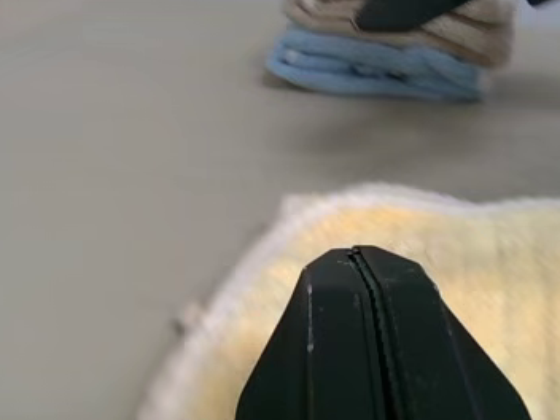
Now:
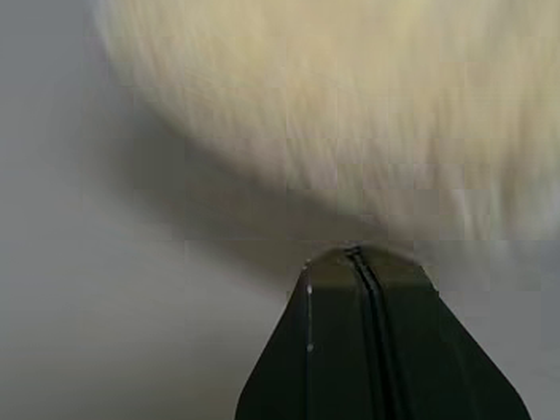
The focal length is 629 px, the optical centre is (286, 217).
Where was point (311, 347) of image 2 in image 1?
on the gripper
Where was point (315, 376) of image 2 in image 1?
on the gripper
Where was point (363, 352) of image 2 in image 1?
on the gripper
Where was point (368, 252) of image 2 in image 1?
on the gripper
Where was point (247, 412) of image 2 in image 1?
on the gripper
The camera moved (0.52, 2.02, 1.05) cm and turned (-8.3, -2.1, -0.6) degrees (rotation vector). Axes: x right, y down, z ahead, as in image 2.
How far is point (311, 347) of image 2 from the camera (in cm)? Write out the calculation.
In image 1: it moves with the camera, so can't triangulate
Depth ≈ 6.9 cm
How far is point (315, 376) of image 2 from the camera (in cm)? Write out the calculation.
In image 1: it moves with the camera, so can't triangulate
Depth ≈ 6.5 cm
